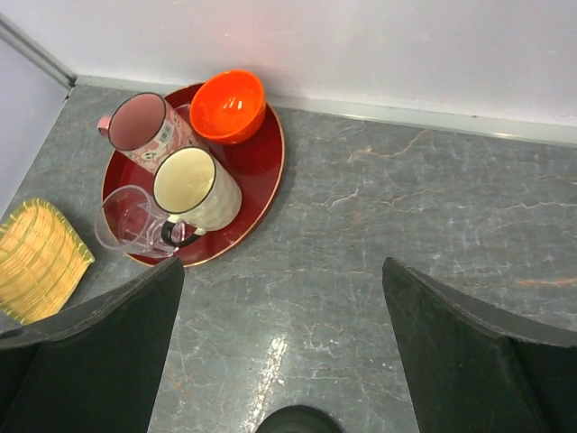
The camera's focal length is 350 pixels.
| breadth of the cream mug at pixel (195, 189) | 9.3 cm |
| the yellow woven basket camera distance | 56.6 cm |
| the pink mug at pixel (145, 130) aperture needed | 8.4 cm |
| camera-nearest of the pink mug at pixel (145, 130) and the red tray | the pink mug |
